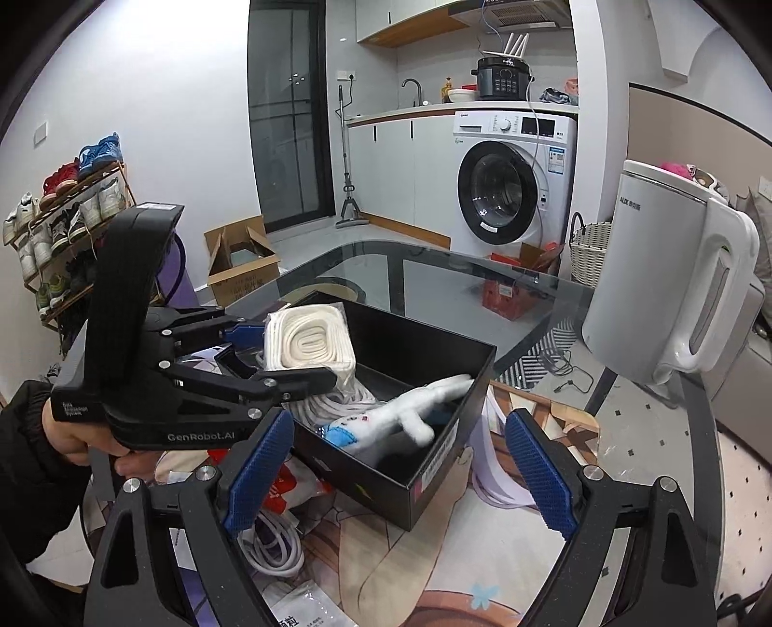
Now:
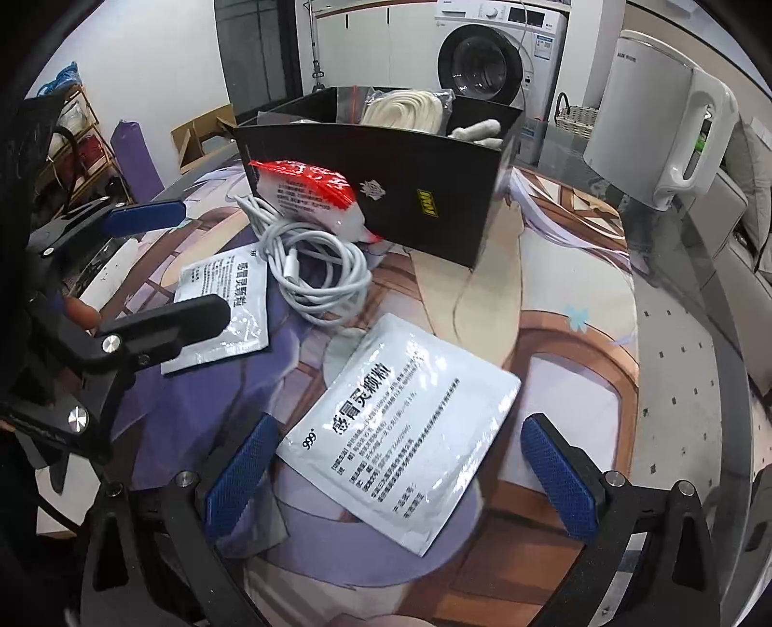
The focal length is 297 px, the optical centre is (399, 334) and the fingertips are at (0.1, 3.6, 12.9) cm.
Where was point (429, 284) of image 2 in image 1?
[350, 556]
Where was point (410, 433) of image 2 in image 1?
out of view
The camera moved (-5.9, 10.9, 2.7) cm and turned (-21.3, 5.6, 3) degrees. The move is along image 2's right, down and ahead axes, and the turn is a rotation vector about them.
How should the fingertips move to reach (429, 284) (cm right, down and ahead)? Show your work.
Same point in image 1: (350, 556)
Lens distortion: too large to triangulate
Depth by eye ≈ 15.9 cm
Right of the camera = (x − centre x) × depth / focal length = (429 − 399) × 15.9 / 297 = 1.6 cm
Down from the camera = (y − centre y) × depth / focal length = (284 − 334) × 15.9 / 297 = -2.7 cm
Offset = (right, down, depth) − fingertips = (1.6, -2.7, 15.9) − (0.1, 3.6, 12.9) = (1.5, -6.3, 3.0) cm
Between the fingers? no
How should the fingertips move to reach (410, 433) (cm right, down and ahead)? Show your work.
Same point in image 1: out of view, so can't triangulate
Depth by eye ≈ 11.1 cm
Right of the camera ≈ 0.4 cm
Down from the camera ≈ 3.9 cm
Offset = (right, down, depth) − fingertips = (0.4, 3.9, 11.1) − (0.1, 3.6, 12.9) = (0.3, 0.3, -1.8) cm
Between the fingers? yes
